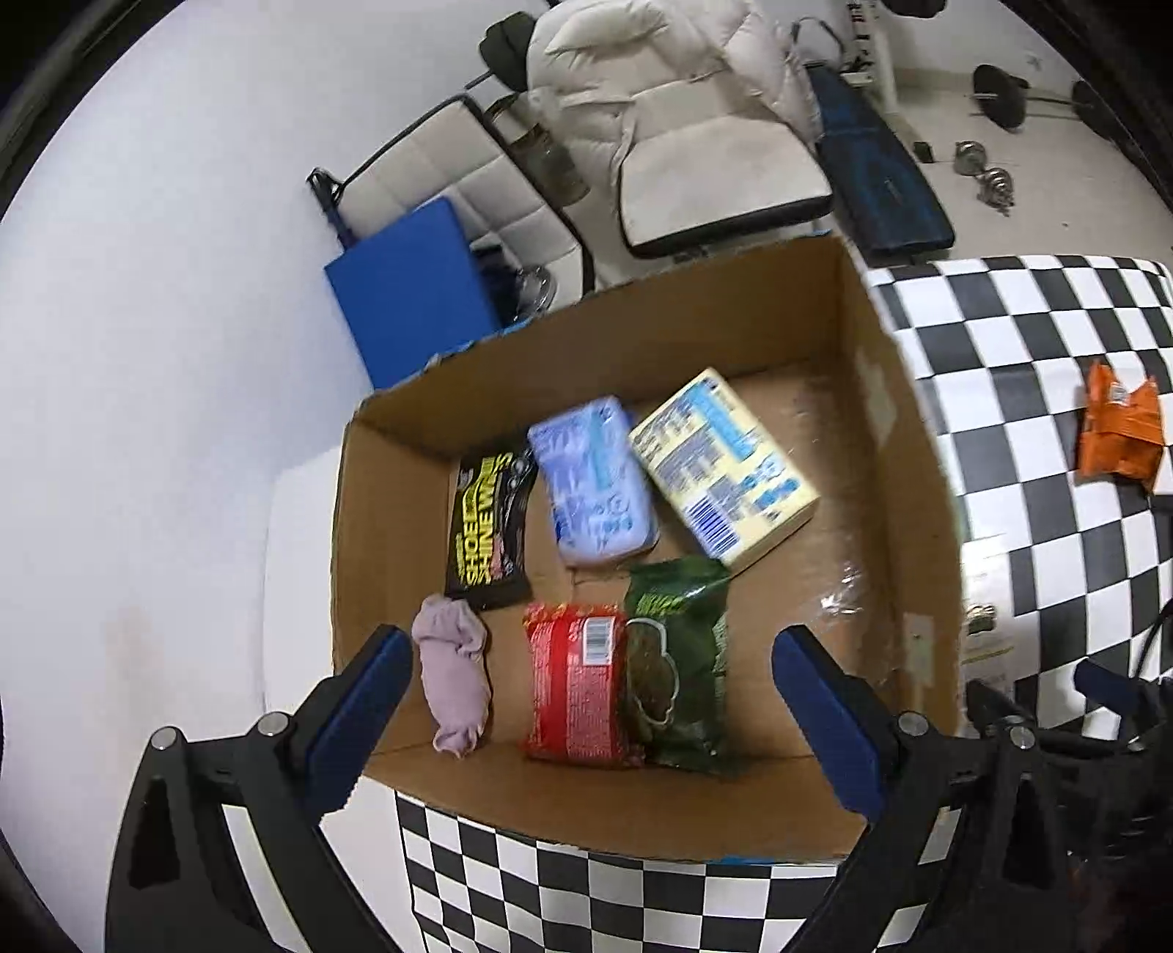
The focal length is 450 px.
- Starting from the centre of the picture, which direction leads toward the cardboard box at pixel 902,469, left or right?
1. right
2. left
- 1
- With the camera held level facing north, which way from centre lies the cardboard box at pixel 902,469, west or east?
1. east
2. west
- 1
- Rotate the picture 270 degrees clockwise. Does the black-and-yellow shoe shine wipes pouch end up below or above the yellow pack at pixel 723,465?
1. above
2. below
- 2
